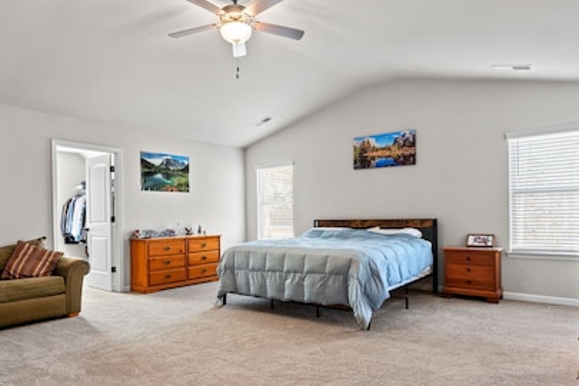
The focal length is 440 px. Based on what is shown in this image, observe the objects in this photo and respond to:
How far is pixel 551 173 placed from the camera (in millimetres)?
5238

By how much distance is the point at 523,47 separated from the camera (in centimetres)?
415

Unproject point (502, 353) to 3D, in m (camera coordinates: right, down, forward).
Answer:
(1.63, 1.23, 3.29)

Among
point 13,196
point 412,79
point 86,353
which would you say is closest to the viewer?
point 86,353

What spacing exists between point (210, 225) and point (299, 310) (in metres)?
3.24

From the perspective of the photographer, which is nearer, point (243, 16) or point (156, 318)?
point (243, 16)

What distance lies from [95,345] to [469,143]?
16.1 feet

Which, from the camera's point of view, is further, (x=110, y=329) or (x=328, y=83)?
(x=328, y=83)

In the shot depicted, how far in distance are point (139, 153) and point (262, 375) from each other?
15.1 feet

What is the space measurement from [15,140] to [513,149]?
19.6 feet

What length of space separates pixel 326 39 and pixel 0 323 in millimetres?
4256

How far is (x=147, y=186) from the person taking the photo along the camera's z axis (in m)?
6.70

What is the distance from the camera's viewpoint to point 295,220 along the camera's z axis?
750 centimetres

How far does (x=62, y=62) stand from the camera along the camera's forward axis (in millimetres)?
4581

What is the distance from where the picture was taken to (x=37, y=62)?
450 centimetres

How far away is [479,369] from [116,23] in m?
4.12

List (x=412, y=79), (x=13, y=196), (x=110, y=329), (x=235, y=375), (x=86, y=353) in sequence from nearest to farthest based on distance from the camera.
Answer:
(x=235, y=375) < (x=86, y=353) < (x=110, y=329) < (x=13, y=196) < (x=412, y=79)

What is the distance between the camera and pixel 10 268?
4.62 m

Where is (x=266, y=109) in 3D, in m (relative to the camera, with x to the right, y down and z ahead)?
(-0.34, -1.24, 6.74)

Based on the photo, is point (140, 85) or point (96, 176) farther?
point (96, 176)

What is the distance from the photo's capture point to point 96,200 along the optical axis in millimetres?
6618

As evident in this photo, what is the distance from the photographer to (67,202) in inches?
297

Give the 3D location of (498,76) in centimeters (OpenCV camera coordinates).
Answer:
(249, -137, 536)
